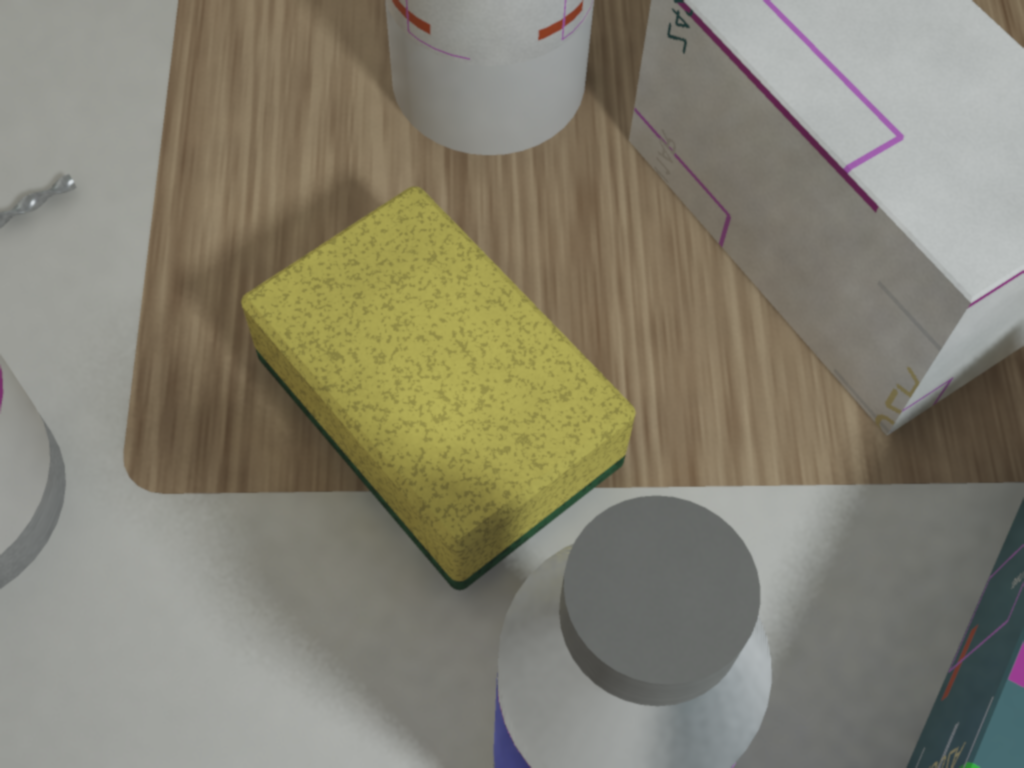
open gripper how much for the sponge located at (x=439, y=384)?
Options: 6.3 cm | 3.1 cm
6.3 cm
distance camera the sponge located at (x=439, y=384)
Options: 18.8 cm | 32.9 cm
32.9 cm
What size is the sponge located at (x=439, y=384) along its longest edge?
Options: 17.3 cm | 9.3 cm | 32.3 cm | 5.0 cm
9.3 cm
